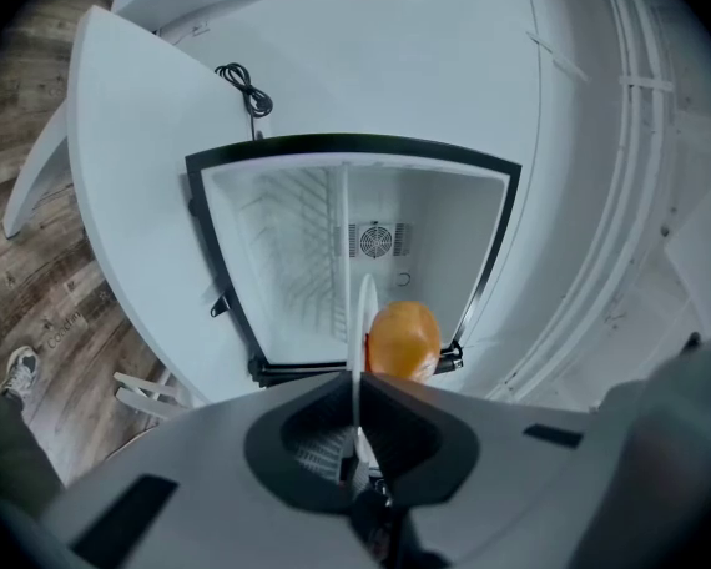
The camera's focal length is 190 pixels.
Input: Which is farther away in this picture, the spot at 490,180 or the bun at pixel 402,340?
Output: The spot at 490,180.
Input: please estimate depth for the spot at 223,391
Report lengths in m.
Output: 0.257 metres.
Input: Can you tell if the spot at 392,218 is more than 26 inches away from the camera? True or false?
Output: False.
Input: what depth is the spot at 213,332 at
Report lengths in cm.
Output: 25.8 centimetres.
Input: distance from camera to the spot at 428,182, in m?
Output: 0.396 metres.
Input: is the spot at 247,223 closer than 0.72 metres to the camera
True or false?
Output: True.
